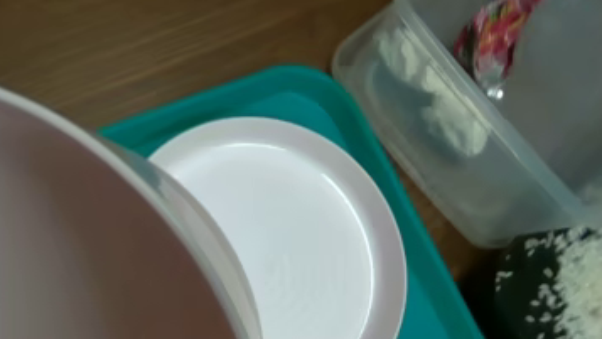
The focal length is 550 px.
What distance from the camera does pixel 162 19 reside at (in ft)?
1.23

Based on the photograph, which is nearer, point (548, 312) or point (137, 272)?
point (137, 272)

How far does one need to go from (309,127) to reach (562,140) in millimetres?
220

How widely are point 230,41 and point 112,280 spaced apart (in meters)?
0.29

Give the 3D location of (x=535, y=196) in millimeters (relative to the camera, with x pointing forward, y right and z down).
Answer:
(324, 135, 16)

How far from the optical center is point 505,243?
0.40 m

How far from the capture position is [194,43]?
378 millimetres

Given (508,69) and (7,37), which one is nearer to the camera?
(7,37)

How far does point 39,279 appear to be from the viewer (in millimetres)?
124

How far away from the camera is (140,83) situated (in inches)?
13.98

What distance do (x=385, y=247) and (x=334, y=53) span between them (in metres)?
0.15

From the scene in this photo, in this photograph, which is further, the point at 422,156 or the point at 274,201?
the point at 422,156

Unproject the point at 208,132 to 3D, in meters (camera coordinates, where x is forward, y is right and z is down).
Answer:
(0.337, -0.058, -0.022)

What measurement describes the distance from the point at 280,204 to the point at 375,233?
66 mm

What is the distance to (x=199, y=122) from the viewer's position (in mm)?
356

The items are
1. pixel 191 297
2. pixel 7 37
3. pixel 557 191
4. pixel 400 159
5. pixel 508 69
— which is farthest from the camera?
pixel 508 69

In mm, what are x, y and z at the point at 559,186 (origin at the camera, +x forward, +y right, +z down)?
(308, 140, 10)

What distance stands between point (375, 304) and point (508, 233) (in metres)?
0.11

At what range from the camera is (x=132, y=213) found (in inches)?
4.75

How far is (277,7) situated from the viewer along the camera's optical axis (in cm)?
41.1

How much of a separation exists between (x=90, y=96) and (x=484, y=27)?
0.28 m

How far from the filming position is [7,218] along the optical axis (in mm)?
120

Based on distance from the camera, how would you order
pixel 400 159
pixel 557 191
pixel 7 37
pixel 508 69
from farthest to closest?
pixel 508 69 → pixel 400 159 → pixel 7 37 → pixel 557 191
